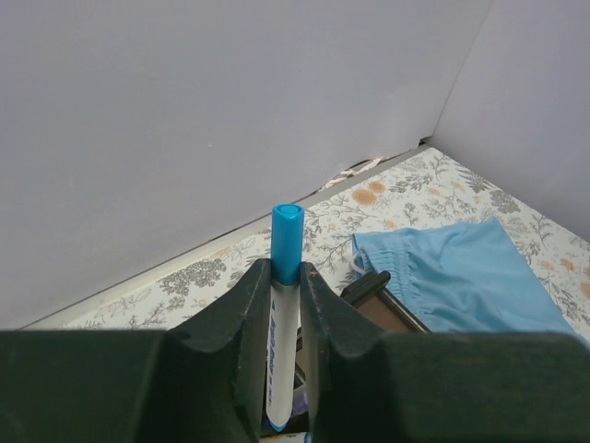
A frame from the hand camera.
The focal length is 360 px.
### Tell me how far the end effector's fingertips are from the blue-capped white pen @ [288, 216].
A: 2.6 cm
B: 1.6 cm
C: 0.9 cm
A: 2.6 cm

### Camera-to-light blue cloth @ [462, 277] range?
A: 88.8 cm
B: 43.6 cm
B: 43.6 cm

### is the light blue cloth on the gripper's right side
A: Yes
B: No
A: Yes

